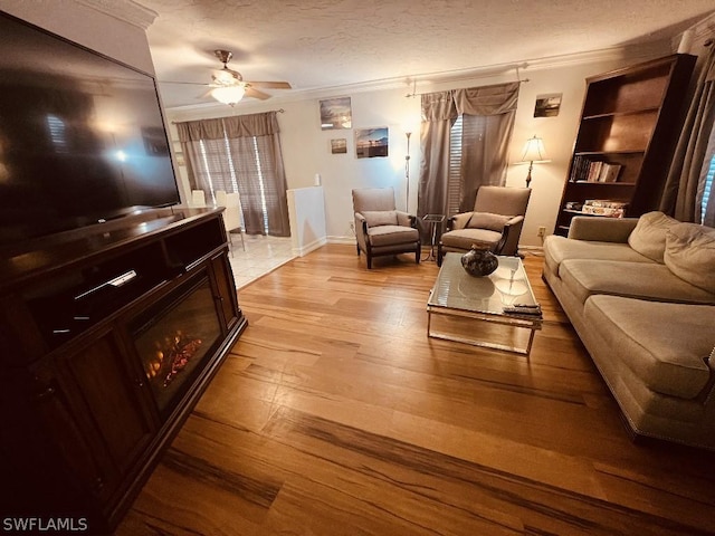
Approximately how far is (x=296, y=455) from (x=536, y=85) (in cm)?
423

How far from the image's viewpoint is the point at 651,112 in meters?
2.69

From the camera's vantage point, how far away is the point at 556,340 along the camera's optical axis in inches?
78.2

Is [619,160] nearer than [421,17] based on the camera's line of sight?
No

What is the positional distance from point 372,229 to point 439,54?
190 centimetres

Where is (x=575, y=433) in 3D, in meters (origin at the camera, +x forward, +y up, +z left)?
(1.31, -0.78, -1.03)

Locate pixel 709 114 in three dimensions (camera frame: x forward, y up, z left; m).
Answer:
(2.15, 1.18, -2.72)

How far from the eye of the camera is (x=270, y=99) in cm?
423

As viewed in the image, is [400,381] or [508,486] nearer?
[508,486]

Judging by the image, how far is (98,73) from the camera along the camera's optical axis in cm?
131

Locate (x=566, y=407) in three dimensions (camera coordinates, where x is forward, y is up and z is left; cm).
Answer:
(145, -72, -109)

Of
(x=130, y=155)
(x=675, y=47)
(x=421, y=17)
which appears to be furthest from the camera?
(x=675, y=47)

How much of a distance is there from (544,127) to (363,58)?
2.26m

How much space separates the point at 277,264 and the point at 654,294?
352cm

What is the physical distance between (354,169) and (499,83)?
2081mm

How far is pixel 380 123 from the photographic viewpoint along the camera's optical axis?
389cm

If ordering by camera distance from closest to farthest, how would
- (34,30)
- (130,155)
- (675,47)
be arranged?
(34,30), (130,155), (675,47)

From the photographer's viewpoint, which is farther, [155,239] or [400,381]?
[400,381]

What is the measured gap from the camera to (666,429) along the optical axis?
1168 mm

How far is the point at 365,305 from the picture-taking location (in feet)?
8.40

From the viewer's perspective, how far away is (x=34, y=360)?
80cm

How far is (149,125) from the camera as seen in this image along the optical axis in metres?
1.60

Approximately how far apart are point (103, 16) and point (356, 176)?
3049 mm
